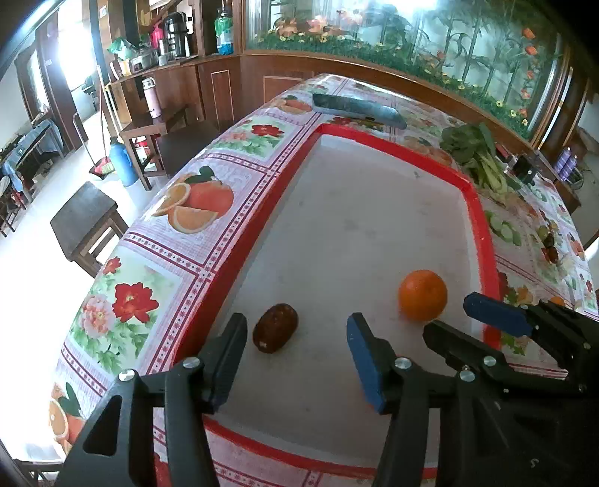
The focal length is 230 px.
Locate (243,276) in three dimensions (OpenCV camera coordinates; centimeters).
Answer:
(-3.7, 1.3, 15.7)

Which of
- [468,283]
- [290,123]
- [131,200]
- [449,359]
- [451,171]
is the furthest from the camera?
[131,200]

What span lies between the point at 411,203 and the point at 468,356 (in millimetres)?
173

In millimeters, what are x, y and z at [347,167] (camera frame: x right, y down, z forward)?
(57, -99, 234)

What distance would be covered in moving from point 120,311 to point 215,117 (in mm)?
1398

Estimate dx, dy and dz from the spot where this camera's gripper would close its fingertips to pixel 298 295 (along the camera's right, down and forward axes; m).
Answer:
(0.002, -0.009, 0.025)

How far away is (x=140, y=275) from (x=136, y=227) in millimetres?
53

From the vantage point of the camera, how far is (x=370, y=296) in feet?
0.519

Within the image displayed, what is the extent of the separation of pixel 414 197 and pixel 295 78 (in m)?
1.138

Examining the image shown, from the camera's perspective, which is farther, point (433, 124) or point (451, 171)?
point (433, 124)

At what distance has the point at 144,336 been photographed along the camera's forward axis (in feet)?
0.422

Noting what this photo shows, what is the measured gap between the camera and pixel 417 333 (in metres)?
0.145

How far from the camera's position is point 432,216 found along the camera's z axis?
20.8 centimetres

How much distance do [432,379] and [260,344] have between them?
9.3 centimetres

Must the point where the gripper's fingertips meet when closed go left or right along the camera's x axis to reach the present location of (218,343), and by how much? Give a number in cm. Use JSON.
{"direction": "left", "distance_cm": 3.3}

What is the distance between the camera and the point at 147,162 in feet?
3.917

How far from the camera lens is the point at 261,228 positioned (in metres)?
0.167

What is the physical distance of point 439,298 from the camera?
0.422 ft

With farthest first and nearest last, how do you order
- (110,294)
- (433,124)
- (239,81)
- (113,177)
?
(113,177) > (239,81) > (433,124) > (110,294)

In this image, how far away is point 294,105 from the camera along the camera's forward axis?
0.313 meters

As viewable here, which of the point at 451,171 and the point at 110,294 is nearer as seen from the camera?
the point at 110,294

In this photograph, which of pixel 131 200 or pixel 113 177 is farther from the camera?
pixel 113 177

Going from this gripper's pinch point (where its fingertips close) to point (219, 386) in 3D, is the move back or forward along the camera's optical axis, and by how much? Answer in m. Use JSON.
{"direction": "back", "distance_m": 0.060}

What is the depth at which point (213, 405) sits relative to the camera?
63 mm

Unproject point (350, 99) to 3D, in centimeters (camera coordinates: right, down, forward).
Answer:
(9.9, -28.9, 34.0)

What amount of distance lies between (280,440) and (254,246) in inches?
5.31

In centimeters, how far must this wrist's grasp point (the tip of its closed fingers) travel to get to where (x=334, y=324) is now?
3.1
